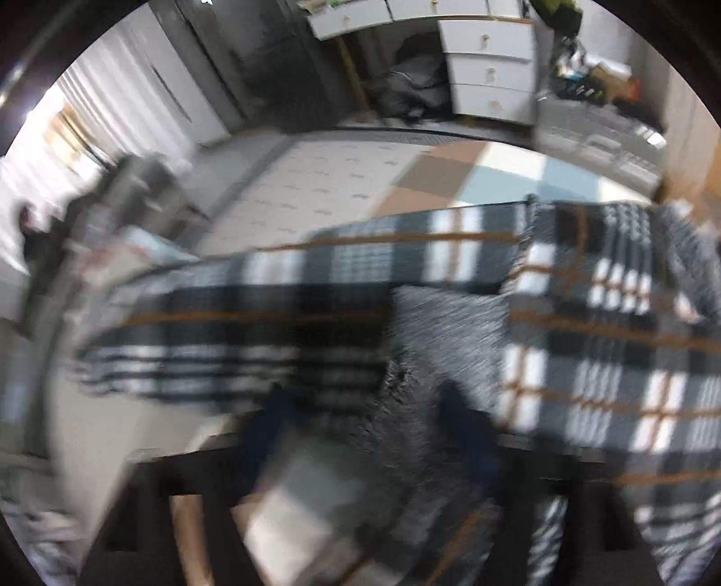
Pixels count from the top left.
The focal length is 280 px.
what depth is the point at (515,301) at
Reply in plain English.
The point at (515,301) appears at a camera distance of 12.8 centimeters.

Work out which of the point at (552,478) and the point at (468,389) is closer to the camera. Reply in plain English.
The nearer to the camera, of the point at (552,478) and the point at (468,389), is the point at (552,478).

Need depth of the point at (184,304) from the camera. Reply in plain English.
From the lens, the point at (184,304) is about 14.1 centimeters away.

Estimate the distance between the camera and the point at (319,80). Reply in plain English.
Along the camera's viewing axis, the point at (319,80) is 100.7 centimeters out.

